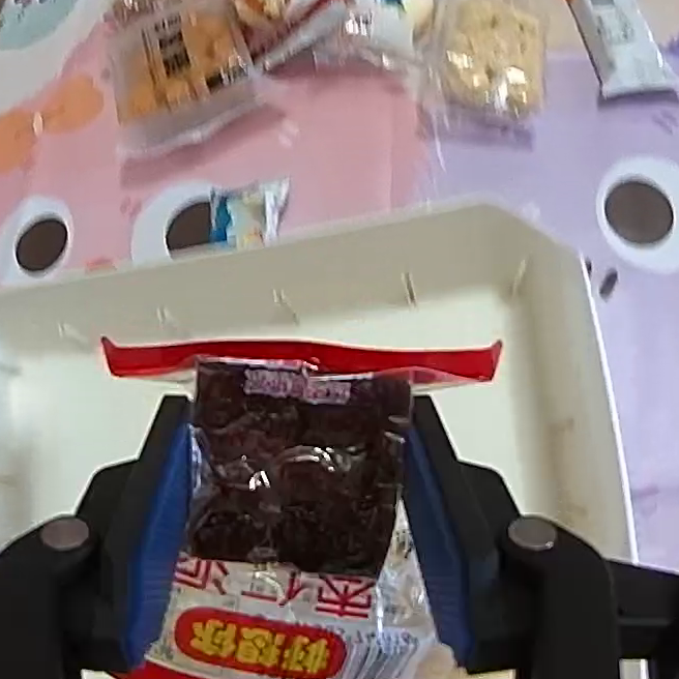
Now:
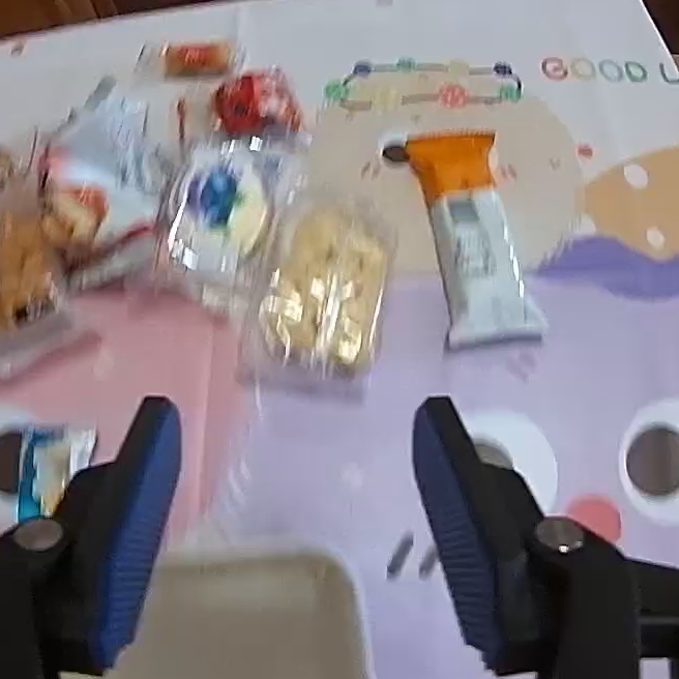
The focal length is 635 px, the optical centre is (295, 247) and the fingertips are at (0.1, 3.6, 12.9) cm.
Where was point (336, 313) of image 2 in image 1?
[507, 63]
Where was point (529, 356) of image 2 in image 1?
[670, 114]
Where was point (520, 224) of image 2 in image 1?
[647, 11]
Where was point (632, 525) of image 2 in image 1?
out of view
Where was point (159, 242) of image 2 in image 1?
[346, 10]
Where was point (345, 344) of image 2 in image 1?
[516, 88]
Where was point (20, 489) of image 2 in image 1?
[213, 237]
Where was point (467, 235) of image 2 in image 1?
[605, 13]
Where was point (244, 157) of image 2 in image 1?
out of view
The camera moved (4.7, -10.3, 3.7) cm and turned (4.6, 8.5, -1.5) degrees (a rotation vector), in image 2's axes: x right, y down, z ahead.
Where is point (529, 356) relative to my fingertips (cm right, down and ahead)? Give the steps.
Match in image 1: (670, 114)
Lens distortion: too large to triangulate
Depth ≈ 31.4 cm
Right of the camera ≈ 12.3 cm
Down from the camera ≈ 5.7 cm
From the fingertips = (right, down, depth) − fingertips = (12.3, 5.7, 31.4) − (0.1, 3.6, 12.9) = (12.2, 2.1, 18.5) cm
Between the fingers? no
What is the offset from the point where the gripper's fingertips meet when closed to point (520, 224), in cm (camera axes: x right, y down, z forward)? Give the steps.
Match in image 1: (647, 11)
Lens distortion: too large to triangulate
Depth ≈ 35.0 cm
Right of the camera ≈ 13.0 cm
Down from the camera ≈ -1.4 cm
From the fingertips = (right, down, depth) − fingertips = (13.0, -1.4, 35.0) − (0.1, 3.6, 12.9) = (12.9, -5.0, 22.1) cm
Between the fingers? no
